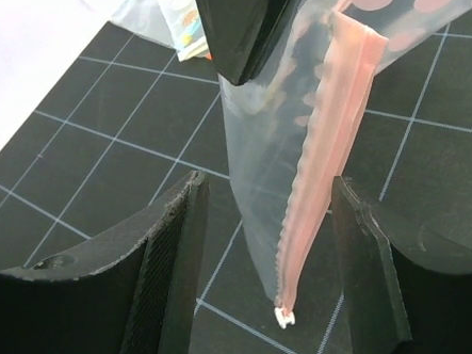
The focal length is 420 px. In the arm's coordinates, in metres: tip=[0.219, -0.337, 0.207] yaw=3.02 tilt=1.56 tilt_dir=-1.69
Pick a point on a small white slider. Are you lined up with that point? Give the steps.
Small white slider: pixel (283, 317)
Where the gripper would land if lowered vertically: (294, 218)
Error right in the image ≈ -0.063 m
Error up in the image ≈ 0.008 m (measured in the arm's xy plane; from this camera angle, the point appears below the landing spot)
Image right, in the arm's axes = (cos(yaw), sin(yaw)) = (cos(3.02), sin(3.02)) = (-0.993, 0.121)
Image up, in the arm's axes = (-sin(yaw), cos(yaw)) = (-0.121, -0.993)
Move = error right × image right + error up × image up = -0.063 × (-0.993, 0.121) + 0.008 × (-0.121, -0.993) = (0.062, -0.016) m
New position = tip + move = (0.219, -0.337) + (0.062, -0.016) = (0.281, -0.353) m
Distance to move = √(0.062² + (-0.016)²) = 0.064 m
Lined up (within 0.02 m)? 0.064 ≥ 0.02, so no
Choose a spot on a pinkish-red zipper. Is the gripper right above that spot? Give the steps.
Pinkish-red zipper: pixel (331, 128)
Where the gripper would land if lowered vertically: (294, 218)
Error right in the image ≈ 0.027 m
Error up in the image ≈ 0.010 m
Image right, in the arm's axes = (cos(yaw), sin(yaw)) = (cos(3.02), sin(3.02)) = (-0.993, 0.121)
Image up, in the arm's axes = (-sin(yaw), cos(yaw)) = (-0.121, -0.993)
Move = error right × image right + error up × image up = 0.027 × (-0.993, 0.121) + 0.010 × (-0.121, -0.993) = (-0.028, -0.007) m
New position = tip + move = (0.219, -0.337) + (-0.028, -0.007) = (0.191, -0.344) m
Distance to move = √((-0.028)² + (-0.007)²) = 0.029 m
Lined up (within 0.02 m)? 0.029 ≥ 0.02, so no
